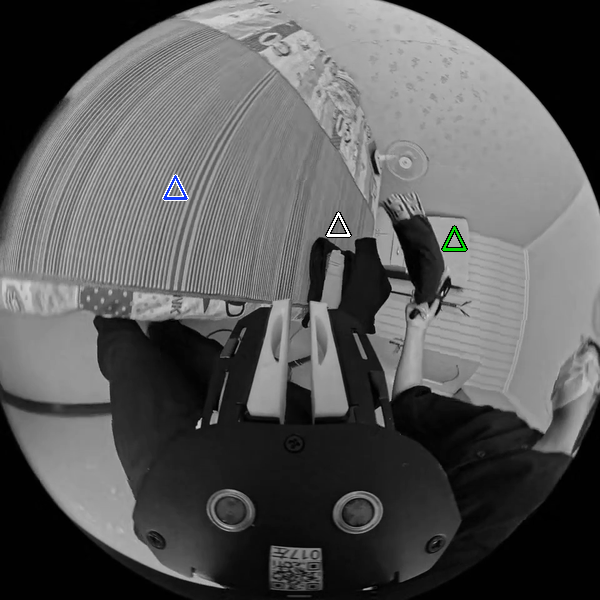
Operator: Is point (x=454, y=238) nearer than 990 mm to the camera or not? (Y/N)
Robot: N
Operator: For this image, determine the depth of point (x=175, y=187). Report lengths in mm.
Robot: 232 mm
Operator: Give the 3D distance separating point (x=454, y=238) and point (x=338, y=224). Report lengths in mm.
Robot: 2185 mm
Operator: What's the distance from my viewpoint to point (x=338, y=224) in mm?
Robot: 816 mm
